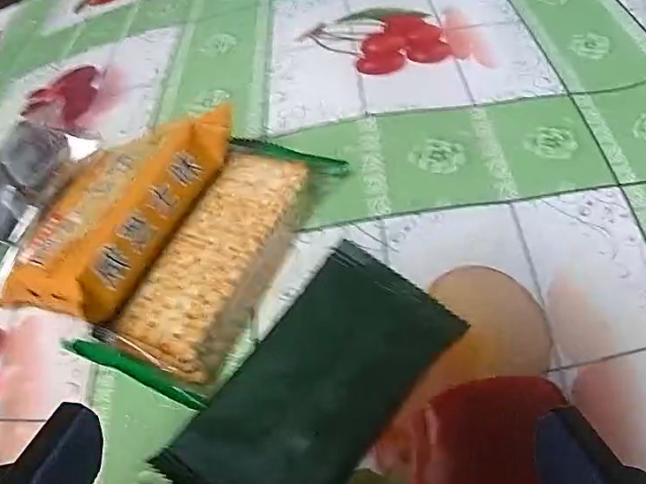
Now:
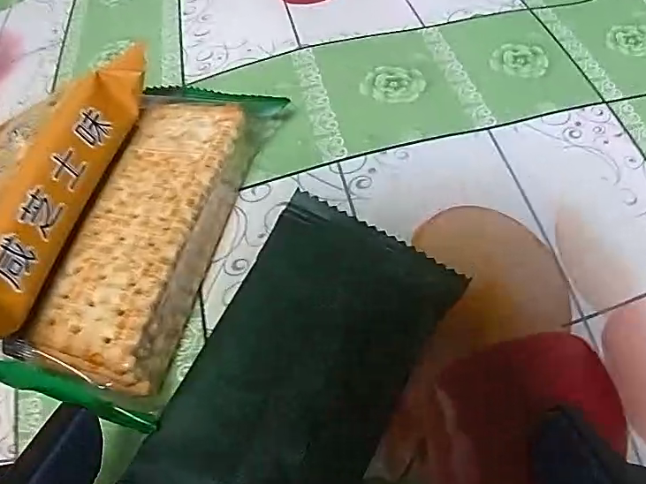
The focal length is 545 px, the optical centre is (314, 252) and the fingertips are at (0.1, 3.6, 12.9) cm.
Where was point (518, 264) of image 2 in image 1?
[513, 318]
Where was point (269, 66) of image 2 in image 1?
[337, 130]
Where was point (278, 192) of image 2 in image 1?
[328, 238]
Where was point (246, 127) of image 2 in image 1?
[308, 182]
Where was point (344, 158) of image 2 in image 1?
[386, 215]
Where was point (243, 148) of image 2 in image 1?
[304, 199]
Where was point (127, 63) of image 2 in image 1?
[218, 117]
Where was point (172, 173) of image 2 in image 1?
[244, 213]
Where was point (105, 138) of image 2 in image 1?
[194, 178]
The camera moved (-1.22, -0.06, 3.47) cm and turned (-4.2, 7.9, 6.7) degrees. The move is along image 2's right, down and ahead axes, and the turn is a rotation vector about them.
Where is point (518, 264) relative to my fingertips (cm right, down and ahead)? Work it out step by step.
Match in image 1: (513, 318)
Lens distortion: small
Without the rotation = (513, 318) rotated by (4.2, -7.9, -6.7) degrees = (435, 258)
Shift in x = 435 − 518 = -83 px
Pixels from centre = 435 − 314 = 121 px
Depth = (focal length × move right − pixels from centre × move ahead) ÷ shift = (545 × (-1.22) − 121 × 3.47) ÷ (-83) = (-664.9 − 419.87) ÷ (-83) = -1084.77 ÷ (-83) = 13.1 cm
Right of the camera ≈ 5.1 cm
Down from the camera ≈ 0.3 cm
Offset = (right, down, depth) − fingertips = (5.1, 0.3, 13.1) − (0.1, 3.6, 12.9) = (5.0, -3.3, 0.2) cm
Between the fingers? no
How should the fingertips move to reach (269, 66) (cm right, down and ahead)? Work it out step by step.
Match in image 1: (337, 130)
Lens distortion: too large to triangulate
Estimated depth ≈ 18.7 cm
Right of the camera ≈ -1.6 cm
Down from the camera ≈ -6.7 cm
Offset = (right, down, depth) − fingertips = (-1.6, -6.7, 18.7) − (0.1, 3.6, 12.9) = (-1.7, -10.3, 5.8) cm
Between the fingers? no
